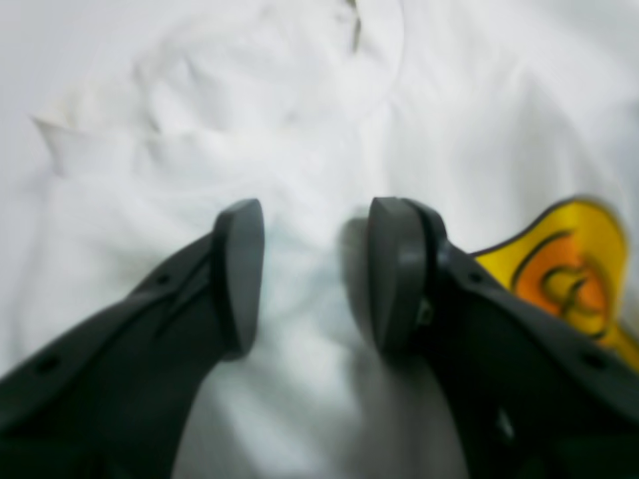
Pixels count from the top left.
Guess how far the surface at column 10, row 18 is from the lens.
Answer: 27.9 centimetres
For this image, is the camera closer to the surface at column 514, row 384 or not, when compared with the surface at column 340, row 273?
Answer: yes
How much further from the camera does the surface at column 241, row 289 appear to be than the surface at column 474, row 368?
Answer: 2.0 centimetres
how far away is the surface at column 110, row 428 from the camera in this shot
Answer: 6.3 centimetres
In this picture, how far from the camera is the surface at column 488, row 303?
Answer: 7.4 centimetres
